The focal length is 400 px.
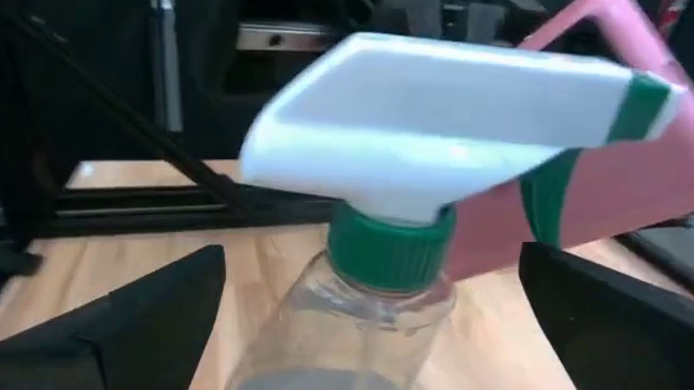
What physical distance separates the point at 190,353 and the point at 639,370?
0.087 m

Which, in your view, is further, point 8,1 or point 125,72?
point 125,72

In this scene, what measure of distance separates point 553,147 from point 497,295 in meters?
0.388

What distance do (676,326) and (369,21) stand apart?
0.436ft

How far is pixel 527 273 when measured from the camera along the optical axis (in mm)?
106

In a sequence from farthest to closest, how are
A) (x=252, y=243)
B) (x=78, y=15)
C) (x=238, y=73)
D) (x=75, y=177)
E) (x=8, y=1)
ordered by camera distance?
1. (x=78, y=15)
2. (x=75, y=177)
3. (x=252, y=243)
4. (x=8, y=1)
5. (x=238, y=73)

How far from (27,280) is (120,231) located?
0.099 meters

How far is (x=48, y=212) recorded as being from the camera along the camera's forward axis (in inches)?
16.51

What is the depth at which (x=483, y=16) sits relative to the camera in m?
0.185

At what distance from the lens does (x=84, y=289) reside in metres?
0.365

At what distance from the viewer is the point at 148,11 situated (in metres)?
1.014

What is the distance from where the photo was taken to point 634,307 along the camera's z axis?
0.073 meters

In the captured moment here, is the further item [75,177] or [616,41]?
[75,177]

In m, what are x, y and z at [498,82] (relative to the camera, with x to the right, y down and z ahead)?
(0.030, -0.023, 0.081)

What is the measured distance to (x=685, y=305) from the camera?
73mm

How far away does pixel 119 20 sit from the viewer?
99.4 cm

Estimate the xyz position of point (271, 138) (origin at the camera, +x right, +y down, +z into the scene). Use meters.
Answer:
(-0.016, -0.011, 0.081)

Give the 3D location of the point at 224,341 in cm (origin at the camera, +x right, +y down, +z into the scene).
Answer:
(-10.5, 12.5, 33.9)

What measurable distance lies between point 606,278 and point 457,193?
0.034 metres

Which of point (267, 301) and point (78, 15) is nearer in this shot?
point (267, 301)

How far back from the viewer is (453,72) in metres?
0.080

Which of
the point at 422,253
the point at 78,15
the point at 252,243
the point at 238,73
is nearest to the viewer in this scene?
the point at 422,253
